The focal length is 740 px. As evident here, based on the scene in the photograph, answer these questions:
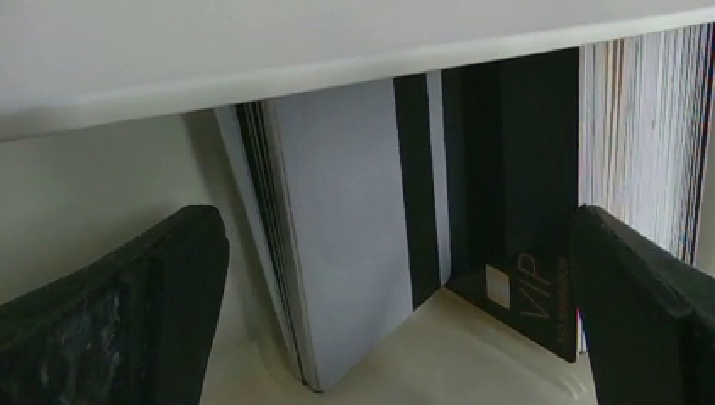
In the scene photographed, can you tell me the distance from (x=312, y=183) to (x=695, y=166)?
98 mm

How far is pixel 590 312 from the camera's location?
0.434 ft

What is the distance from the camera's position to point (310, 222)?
0.529ft

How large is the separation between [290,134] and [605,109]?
2.63 inches

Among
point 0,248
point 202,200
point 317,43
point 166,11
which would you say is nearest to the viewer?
point 317,43

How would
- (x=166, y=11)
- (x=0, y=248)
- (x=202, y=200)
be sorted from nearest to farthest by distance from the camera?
1. (x=166, y=11)
2. (x=0, y=248)
3. (x=202, y=200)

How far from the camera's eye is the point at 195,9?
0.377 feet

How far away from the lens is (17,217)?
0.15 meters

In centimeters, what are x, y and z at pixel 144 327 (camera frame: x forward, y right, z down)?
(11.2, -3.1, 1.8)

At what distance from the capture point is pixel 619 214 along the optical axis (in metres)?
0.17

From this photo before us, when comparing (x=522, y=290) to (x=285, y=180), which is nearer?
(x=285, y=180)

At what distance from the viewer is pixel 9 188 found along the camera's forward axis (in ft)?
0.47

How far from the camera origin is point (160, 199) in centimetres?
16.4

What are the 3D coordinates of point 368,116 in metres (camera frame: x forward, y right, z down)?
(0.159, 0.003, -0.019)

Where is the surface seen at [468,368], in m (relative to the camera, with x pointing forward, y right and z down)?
(0.187, 0.028, 0.041)

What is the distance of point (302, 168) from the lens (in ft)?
0.51

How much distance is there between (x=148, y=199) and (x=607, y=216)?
95 millimetres

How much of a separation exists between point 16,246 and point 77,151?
0.02 m

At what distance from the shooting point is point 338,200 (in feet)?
0.54

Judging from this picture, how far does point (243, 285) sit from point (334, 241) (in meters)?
0.03

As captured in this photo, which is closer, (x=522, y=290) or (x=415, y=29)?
(x=415, y=29)

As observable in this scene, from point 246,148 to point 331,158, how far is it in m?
0.02

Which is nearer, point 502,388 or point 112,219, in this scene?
point 112,219
